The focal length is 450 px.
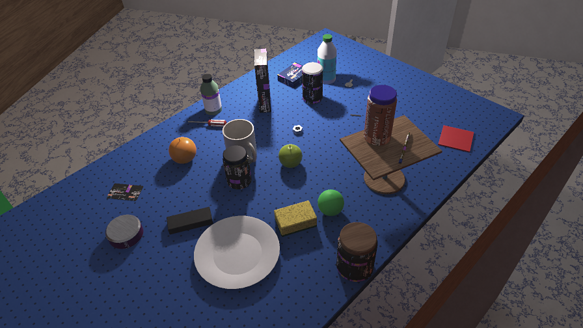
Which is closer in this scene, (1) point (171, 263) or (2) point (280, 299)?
(2) point (280, 299)

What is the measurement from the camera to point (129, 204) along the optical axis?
1198 mm

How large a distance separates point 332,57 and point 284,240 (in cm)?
66.8

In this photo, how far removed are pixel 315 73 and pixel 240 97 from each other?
0.924ft

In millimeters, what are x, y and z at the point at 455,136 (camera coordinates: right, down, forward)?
(486, -80, 1329)

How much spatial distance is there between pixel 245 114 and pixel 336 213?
502 millimetres

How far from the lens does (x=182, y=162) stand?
4.162 feet

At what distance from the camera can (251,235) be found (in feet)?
3.64

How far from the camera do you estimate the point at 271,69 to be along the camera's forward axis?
5.297 ft

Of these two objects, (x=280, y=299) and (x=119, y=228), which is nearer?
(x=280, y=299)

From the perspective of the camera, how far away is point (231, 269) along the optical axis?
3.424ft

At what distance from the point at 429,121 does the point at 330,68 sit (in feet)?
1.20

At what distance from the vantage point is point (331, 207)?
1103 millimetres

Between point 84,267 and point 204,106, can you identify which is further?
point 204,106

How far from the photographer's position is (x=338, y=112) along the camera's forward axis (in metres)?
1.43

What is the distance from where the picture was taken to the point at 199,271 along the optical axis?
1.03 meters

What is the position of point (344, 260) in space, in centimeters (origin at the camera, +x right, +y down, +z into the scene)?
(11.4, 20.8, 96.8)

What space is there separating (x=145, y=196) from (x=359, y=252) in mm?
615

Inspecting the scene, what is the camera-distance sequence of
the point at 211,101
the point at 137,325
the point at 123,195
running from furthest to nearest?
the point at 211,101, the point at 123,195, the point at 137,325

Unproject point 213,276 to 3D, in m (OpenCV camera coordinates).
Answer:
(-0.178, 0.255, 1.023)

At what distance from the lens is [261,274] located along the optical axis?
1.02m

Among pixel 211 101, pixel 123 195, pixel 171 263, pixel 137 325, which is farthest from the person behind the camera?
pixel 211 101

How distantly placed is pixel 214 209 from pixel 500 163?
6.291 feet
